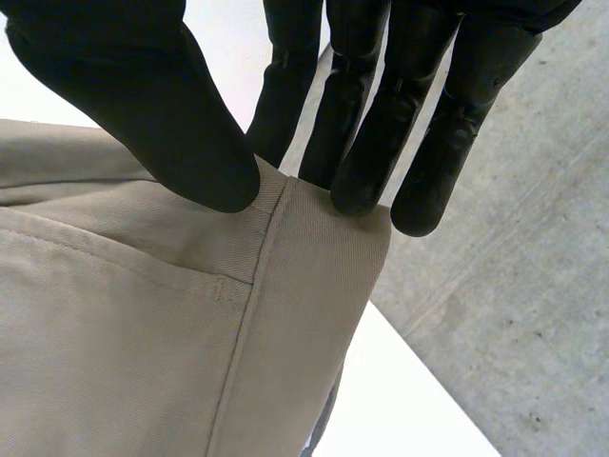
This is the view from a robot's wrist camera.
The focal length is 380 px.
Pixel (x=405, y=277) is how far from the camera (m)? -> 0.682 m.
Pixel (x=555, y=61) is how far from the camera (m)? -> 0.572 m.
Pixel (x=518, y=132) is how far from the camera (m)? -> 0.593 m.
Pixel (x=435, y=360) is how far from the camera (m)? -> 0.628 m.
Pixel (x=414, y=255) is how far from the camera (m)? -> 0.677 m.
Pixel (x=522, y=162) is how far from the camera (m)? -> 0.583 m.
